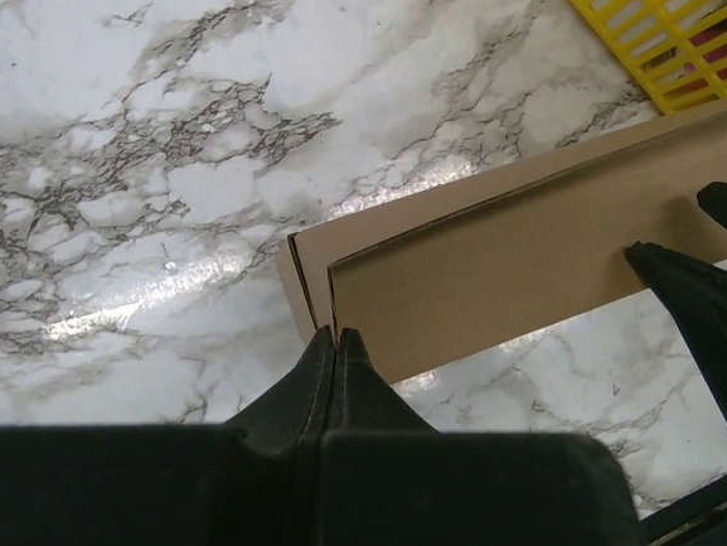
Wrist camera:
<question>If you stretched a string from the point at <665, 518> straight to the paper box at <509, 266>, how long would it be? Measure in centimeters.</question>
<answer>36.0 centimeters</answer>
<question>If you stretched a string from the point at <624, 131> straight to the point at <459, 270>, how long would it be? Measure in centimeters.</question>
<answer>9.3 centimeters</answer>
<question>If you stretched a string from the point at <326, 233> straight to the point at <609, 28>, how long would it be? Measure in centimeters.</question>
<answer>32.6 centimeters</answer>
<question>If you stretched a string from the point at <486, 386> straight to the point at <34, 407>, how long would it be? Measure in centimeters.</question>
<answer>31.2 centimeters</answer>
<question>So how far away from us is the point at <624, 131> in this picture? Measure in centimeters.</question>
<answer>19.9 centimeters</answer>
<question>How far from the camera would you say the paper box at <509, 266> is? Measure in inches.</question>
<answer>7.2 inches</answer>
